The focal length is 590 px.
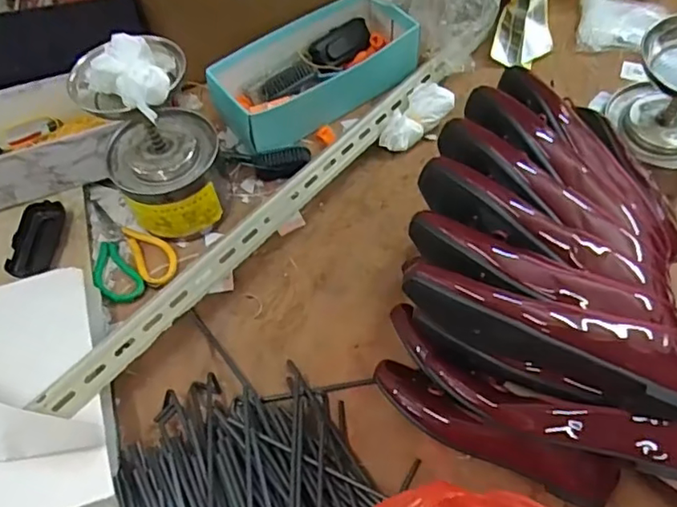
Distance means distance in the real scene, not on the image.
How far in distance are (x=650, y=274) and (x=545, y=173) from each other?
121mm

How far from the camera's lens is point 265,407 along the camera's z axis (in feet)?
2.101

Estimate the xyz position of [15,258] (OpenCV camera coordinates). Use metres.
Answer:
(-0.406, 0.007, 0.739)

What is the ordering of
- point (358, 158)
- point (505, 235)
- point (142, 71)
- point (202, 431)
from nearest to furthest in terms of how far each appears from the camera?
point (505, 235) < point (142, 71) < point (202, 431) < point (358, 158)

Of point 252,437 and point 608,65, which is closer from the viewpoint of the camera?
point 252,437

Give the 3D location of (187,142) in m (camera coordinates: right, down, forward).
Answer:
(-0.185, -0.136, 0.719)

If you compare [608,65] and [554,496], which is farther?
[608,65]

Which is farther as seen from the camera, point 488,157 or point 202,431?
point 202,431

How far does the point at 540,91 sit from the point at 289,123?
14.39 inches

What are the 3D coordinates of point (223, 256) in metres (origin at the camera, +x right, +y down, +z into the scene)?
(-0.133, 0.003, 0.680)

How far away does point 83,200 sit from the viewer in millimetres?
808

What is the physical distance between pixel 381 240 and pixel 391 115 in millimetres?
179

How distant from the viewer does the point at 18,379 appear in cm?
64.2

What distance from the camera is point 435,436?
633 millimetres

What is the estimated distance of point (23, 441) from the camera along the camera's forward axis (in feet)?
1.789

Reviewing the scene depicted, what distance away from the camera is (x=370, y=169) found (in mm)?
830

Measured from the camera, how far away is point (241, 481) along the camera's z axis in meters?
0.565

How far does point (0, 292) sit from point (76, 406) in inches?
5.96

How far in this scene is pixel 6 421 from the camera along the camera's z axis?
1.774 feet

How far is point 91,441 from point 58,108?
1.670ft

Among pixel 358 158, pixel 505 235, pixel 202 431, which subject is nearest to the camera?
pixel 505 235

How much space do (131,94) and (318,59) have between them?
0.373 m

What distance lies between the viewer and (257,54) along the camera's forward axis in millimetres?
859
